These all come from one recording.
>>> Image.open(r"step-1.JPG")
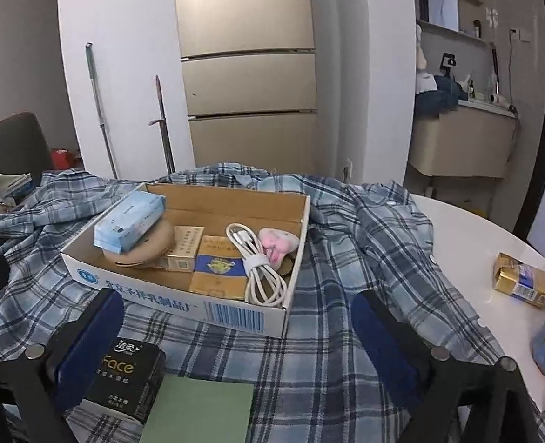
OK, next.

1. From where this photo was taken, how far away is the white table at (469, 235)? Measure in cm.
34.7 cm
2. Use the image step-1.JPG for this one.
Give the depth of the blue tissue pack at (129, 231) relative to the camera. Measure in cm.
25.2 cm
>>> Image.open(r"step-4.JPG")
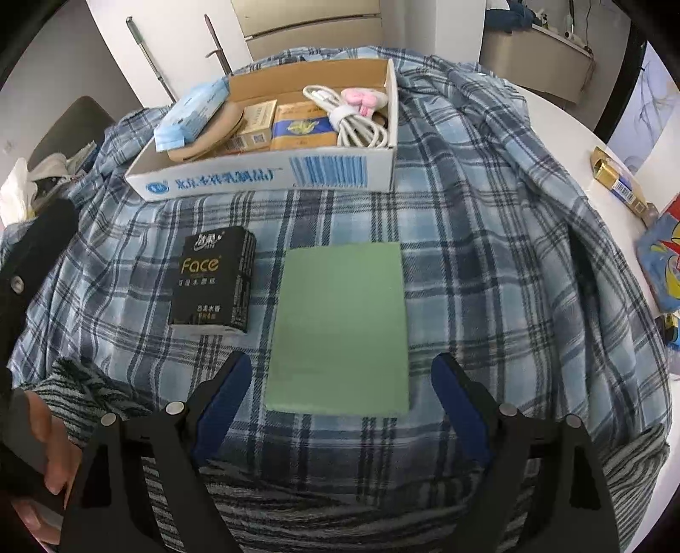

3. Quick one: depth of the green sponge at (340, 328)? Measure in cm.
13.3 cm
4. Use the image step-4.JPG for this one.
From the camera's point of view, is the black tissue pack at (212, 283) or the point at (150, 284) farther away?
the point at (150, 284)
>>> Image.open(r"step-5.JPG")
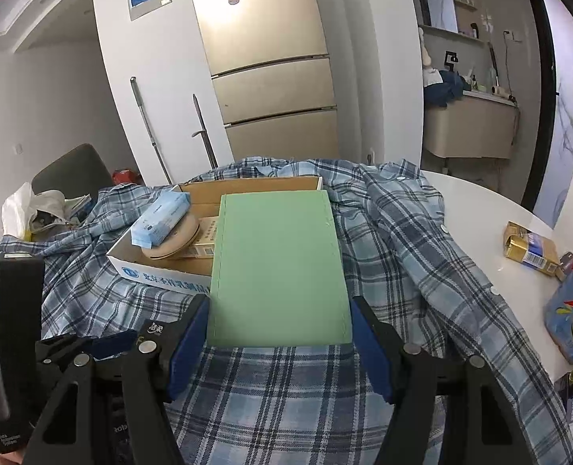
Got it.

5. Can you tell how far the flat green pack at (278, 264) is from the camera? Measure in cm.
12.5 cm
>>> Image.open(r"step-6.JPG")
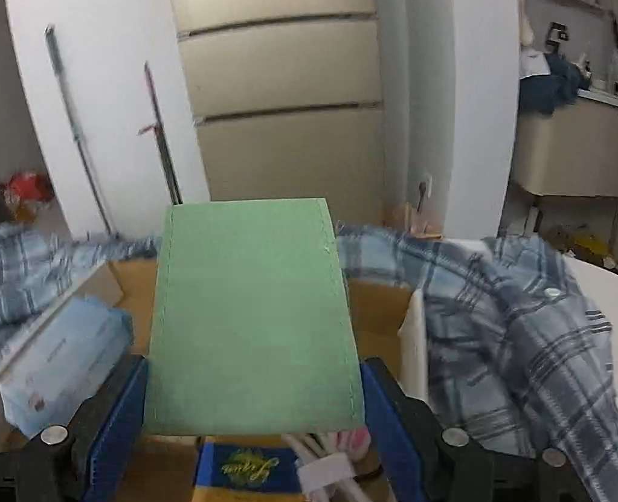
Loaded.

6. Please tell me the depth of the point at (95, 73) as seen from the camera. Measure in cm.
124.8 cm
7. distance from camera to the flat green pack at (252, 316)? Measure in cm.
12.2 cm
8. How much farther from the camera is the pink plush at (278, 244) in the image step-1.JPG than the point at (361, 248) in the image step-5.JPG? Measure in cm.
4.2 cm
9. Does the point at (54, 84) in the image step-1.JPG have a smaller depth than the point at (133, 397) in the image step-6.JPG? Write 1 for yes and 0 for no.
0
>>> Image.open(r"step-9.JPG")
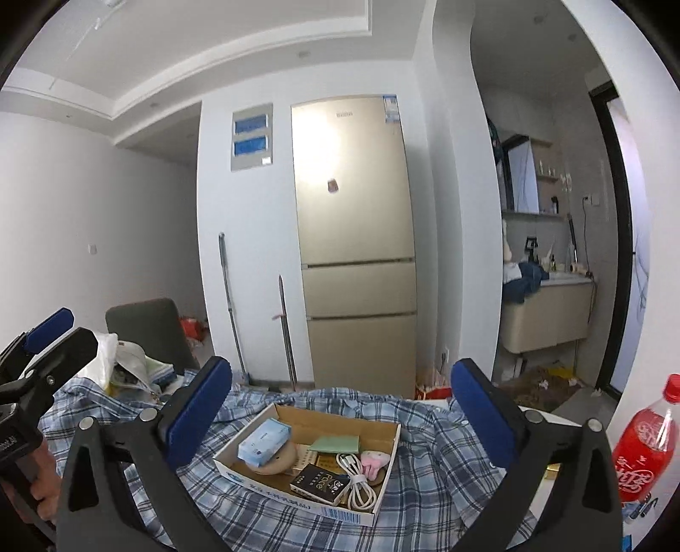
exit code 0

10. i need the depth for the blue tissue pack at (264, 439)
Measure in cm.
31.4 cm
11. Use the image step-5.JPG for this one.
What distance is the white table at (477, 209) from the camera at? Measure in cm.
28.1 cm
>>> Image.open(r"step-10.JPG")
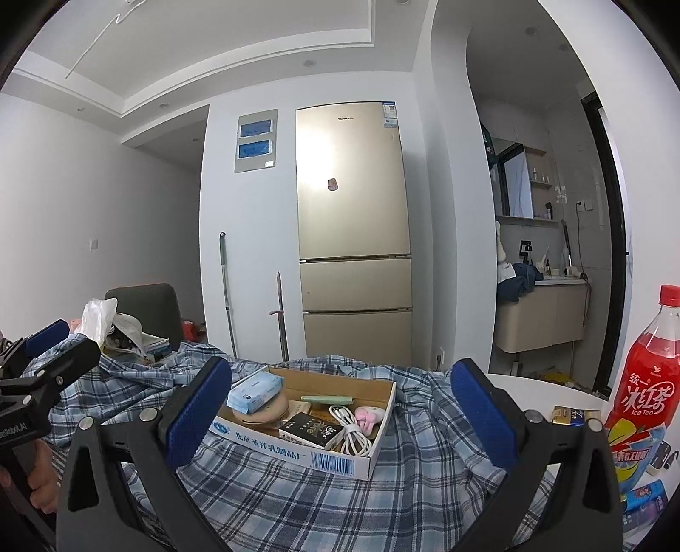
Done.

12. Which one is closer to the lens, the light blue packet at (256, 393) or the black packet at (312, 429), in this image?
the black packet
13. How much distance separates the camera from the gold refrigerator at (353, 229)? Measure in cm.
118.6 cm
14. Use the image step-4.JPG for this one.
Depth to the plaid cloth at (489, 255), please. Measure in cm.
13.2 cm
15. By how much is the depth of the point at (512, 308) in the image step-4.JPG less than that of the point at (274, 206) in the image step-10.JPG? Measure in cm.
159.0 cm
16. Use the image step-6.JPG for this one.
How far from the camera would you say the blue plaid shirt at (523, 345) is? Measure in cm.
18.9 cm
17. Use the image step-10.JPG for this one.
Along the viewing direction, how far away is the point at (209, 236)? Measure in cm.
178.2 cm
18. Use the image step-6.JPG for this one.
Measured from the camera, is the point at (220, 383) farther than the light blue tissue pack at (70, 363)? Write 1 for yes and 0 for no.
0
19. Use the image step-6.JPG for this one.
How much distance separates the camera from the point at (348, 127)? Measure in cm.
97.6 cm
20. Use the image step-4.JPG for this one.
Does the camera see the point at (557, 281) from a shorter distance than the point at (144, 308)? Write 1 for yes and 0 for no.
1
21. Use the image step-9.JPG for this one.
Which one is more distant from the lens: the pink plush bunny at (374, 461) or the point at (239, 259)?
the point at (239, 259)
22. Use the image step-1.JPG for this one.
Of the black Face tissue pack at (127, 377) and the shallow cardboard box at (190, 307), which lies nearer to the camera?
the black Face tissue pack
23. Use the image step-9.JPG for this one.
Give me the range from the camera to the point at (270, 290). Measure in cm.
175.3 cm
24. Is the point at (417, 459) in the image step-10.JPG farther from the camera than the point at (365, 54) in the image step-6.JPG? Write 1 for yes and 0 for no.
0
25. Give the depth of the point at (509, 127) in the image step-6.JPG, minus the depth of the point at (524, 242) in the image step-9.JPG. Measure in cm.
-43.0 cm
